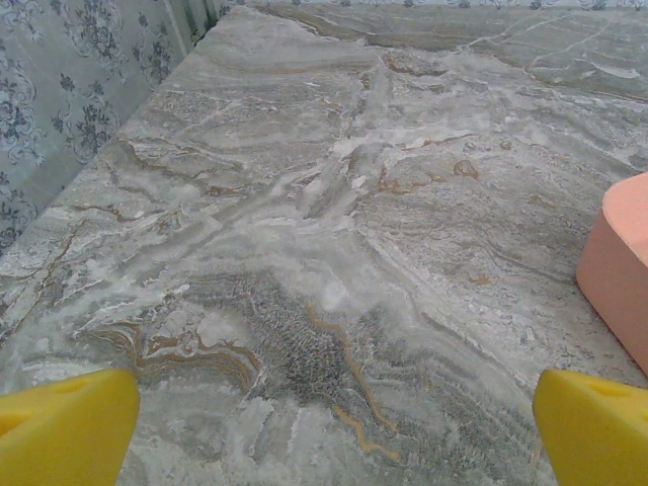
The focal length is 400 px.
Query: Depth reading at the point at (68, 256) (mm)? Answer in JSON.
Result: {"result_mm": 209}
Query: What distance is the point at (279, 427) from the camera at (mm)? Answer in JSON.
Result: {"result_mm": 147}
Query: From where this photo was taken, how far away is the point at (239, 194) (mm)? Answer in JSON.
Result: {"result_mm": 227}
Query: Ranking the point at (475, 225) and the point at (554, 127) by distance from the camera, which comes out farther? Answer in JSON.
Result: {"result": "point at (554, 127)"}
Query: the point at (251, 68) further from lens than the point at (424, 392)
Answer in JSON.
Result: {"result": true}
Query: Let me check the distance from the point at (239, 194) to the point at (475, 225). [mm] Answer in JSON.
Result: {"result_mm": 129}
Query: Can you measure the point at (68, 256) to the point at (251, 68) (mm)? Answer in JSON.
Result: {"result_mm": 202}
